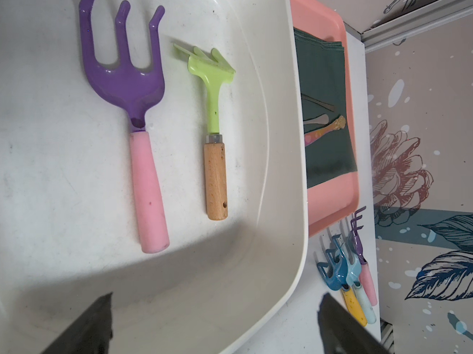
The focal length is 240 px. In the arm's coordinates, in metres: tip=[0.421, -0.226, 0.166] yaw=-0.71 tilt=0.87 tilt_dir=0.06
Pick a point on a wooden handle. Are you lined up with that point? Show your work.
Wooden handle: pixel (213, 150)
Where the gripper would land, going straight down: (104, 244)
Gap right in the picture ≈ 0.099 m
Gap up in the picture ≈ 0.084 m
Picture right, in the arm's axes = (cos(yaw), sin(yaw)) = (cos(-0.71), sin(-0.71)) = (0.758, -0.652)
Picture up, in the arm's axes = (-sin(yaw), cos(yaw)) = (0.652, 0.758)
Move = gap right × picture right + gap up × picture up = 0.099 × (0.758, -0.652) + 0.084 × (0.652, 0.758) = (0.130, -0.001) m
Target = tip + move = (0.421, -0.226) + (0.130, -0.001) = (0.551, -0.227) m
Length of the move = √(0.130² + (-0.001)²) = 0.130 m
Lined up (within 0.02 m)? 0.130 ≥ 0.02, so no
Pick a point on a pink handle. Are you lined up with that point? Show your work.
Pink handle: pixel (154, 236)
Where the gripper would land, going straight down: (104, 244)
Gap right in the picture ≈ 0.034 m
Gap up in the picture ≈ 0.006 m
Picture right, in the arm's axes = (cos(yaw), sin(yaw)) = (cos(-0.71), sin(-0.71)) = (0.758, -0.652)
Picture up, in the arm's axes = (-sin(yaw), cos(yaw)) = (0.652, 0.758)
Move = gap right × picture right + gap up × picture up = 0.034 × (0.758, -0.652) + 0.006 × (0.652, 0.758) = (0.030, -0.018) m
Target = tip + move = (0.421, -0.226) + (0.030, -0.018) = (0.451, -0.244) m
Length of the move = √(0.030² + (-0.018)²) = 0.035 m
Lined up (within 0.02 m)? 0.035 ≥ 0.02, so no
